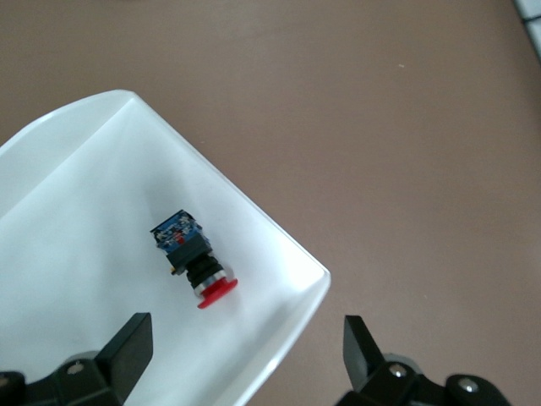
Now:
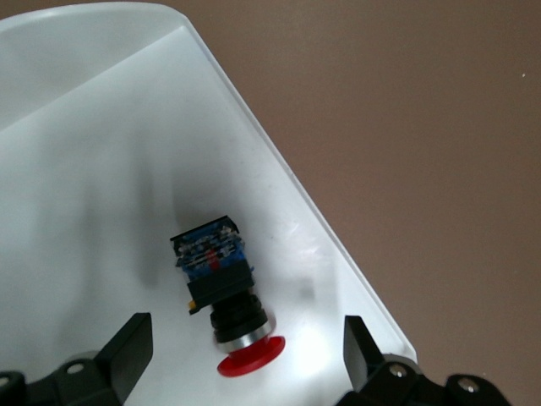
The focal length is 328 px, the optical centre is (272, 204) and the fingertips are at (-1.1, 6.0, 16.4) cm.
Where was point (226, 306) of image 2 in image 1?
[193, 264]
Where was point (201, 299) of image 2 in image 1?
[177, 263]
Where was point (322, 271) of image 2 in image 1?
[257, 233]
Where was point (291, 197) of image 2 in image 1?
[226, 191]
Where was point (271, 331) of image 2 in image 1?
[229, 275]
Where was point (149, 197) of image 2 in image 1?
[132, 211]
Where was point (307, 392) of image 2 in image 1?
[261, 310]
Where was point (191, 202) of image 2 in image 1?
[161, 208]
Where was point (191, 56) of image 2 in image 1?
[141, 116]
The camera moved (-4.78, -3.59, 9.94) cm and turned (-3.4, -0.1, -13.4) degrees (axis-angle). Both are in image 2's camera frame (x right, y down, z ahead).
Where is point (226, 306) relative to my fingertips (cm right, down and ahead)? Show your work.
Match in image 1: (193, 264)
Lens distortion: small
Without the rotation = (193, 264) rotated by (3.4, 0.1, 13.4) degrees = (185, 225)
Parallax in y = 225 - 306 = -81 px
Pixels from centre = 225 - 204 = 21 px
Depth = (focal length * move down - pixels from centre * move ahead) / parallax = (328 * (-3.59) - 21 * 9.94) / (-81) = (-1177.52 - 208.74) / (-81) = -1386.26 / (-81) = 17.1 cm
Right of the camera = (x - centre x) * depth / focal length = (226 - 272) * 17.1 / 328 = -2.4 cm
Down from the camera = (y - centre y) * depth / focal length = (306 - 204) * 17.1 / 328 = 5.3 cm
From the fingertips = (right, down, depth) - fingertips = (-2.4, 5.3, 17.1) - (-1.1, 6.0, 16.4) = (-1.3, -0.7, 0.7) cm
Between the fingers? maybe
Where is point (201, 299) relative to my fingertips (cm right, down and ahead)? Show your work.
Match in image 1: (177, 263)
Lens distortion: small
Without the rotation = (177, 263) rotated by (3.4, 0.1, 13.4) degrees = (170, 220)
Parallax in y = 220 - 299 = -79 px
Pixels from centre = 220 - 204 = 16 px
Depth = (focal length * move down - pixels from centre * move ahead) / parallax = (328 * (-3.59) - 16 * 9.94) / (-79) = (-1177.52 - 159.04) / (-79) = -1336.56 / (-79) = 16.9 cm
Right of the camera = (x - centre x) * depth / focal length = (201 - 272) * 16.9 / 328 = -3.7 cm
Down from the camera = (y - centre y) * depth / focal length = (299 - 204) * 16.9 / 328 = 4.9 cm
From the fingertips = (right, down, depth) - fingertips = (-3.7, 4.9, 16.9) - (-1.1, 6.0, 16.4) = (-2.6, -1.1, 0.5) cm
Between the fingers? maybe
